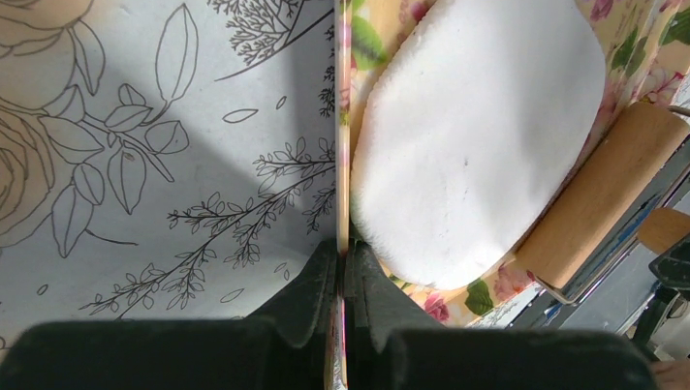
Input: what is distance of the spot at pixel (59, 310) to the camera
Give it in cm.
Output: 10.5 centimeters
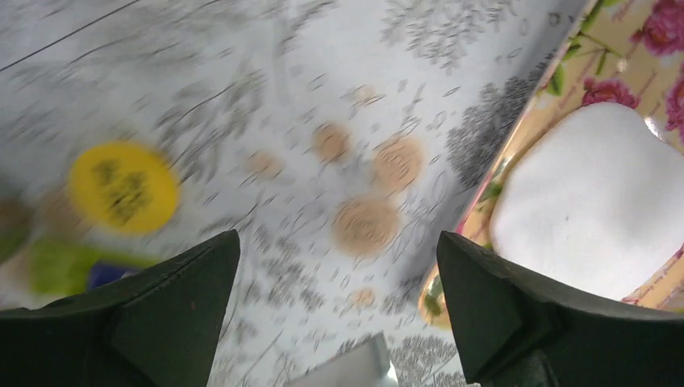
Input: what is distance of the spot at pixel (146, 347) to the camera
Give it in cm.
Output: 7.9 centimeters
